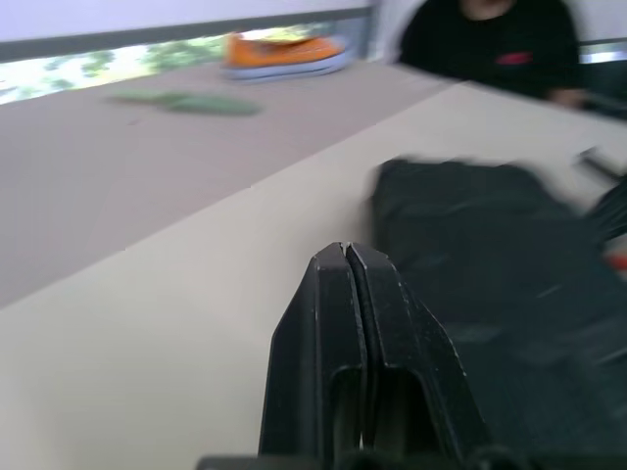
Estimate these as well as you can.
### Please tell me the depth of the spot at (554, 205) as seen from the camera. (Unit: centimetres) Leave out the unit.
23.7

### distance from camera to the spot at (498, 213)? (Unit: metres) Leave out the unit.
0.225

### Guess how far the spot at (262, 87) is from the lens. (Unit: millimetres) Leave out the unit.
575

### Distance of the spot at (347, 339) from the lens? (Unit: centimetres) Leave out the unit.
6.2

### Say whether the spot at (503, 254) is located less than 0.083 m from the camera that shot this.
No

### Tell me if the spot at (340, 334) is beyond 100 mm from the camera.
No

